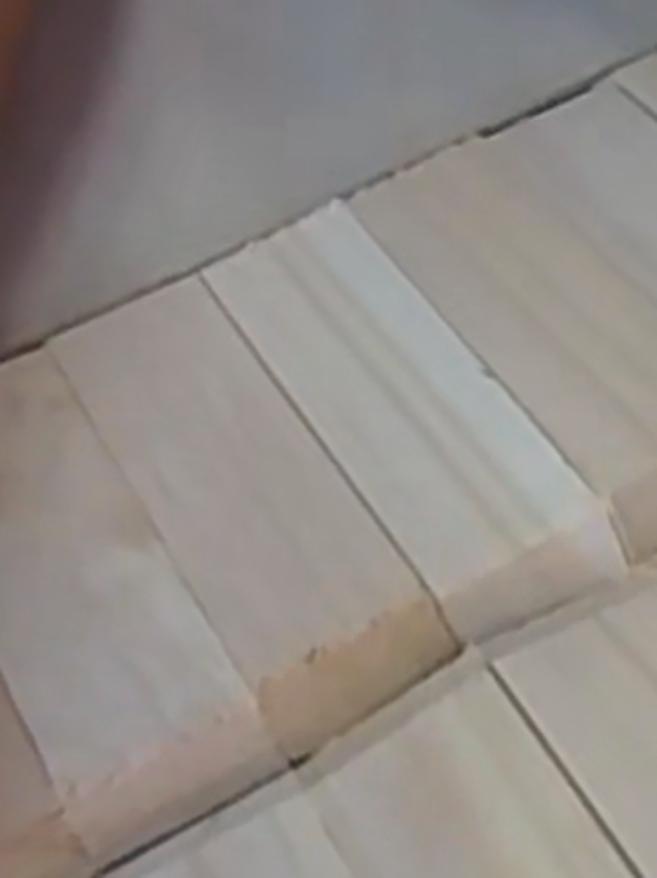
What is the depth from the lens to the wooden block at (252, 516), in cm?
23.8
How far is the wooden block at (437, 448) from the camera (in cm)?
24.6
